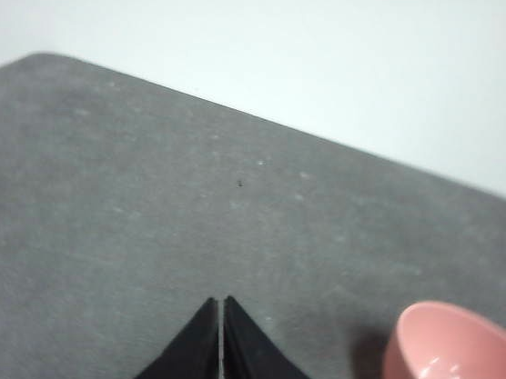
Straight-line range from the fingertips to the bowl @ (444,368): 24.9cm.
